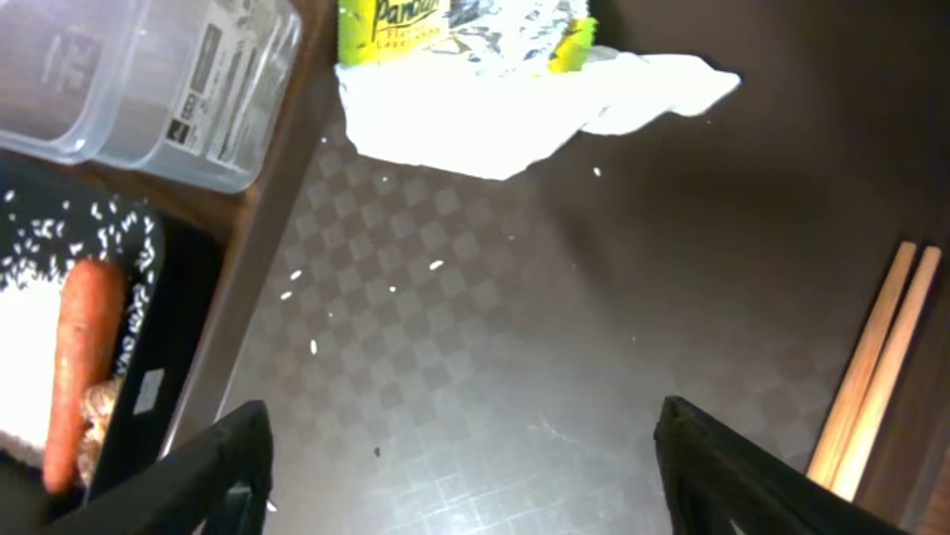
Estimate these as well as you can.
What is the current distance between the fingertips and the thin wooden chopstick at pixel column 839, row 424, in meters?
0.160 m from the fingertips.
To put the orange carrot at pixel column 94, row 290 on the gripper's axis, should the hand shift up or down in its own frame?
For pointing at the orange carrot at pixel column 94, row 290, the required vertical shift in the gripper's own frame is down.
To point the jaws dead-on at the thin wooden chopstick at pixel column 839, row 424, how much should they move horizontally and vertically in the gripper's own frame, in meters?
The gripper should go 0.135 m right and 0.055 m down.
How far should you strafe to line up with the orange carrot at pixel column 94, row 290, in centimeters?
I'd say 21.0 cm left.
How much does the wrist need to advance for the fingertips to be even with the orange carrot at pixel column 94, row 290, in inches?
Approximately 6.3 in.
